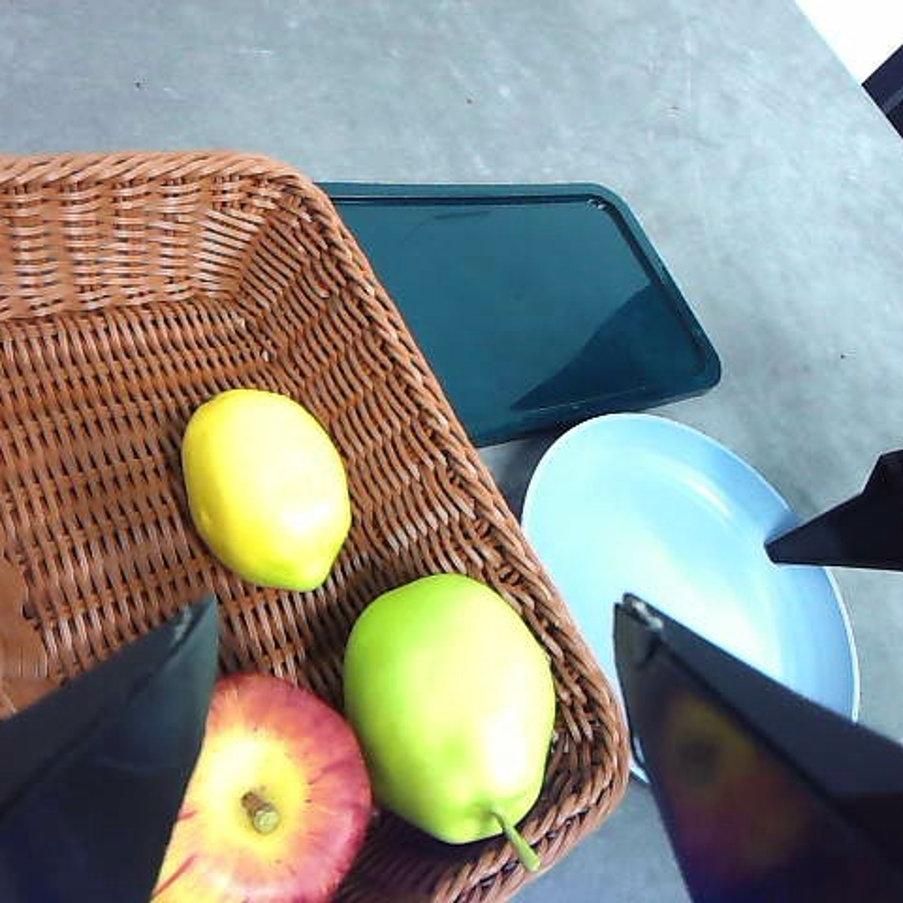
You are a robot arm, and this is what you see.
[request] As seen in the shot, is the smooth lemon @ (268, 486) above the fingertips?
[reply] Yes.
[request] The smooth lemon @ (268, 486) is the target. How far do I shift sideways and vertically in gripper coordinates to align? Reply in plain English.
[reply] Go 5.1 centimetres left and 4.1 centimetres down.
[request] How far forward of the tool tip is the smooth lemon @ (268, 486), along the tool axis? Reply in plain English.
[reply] Close to 15.3 centimetres.
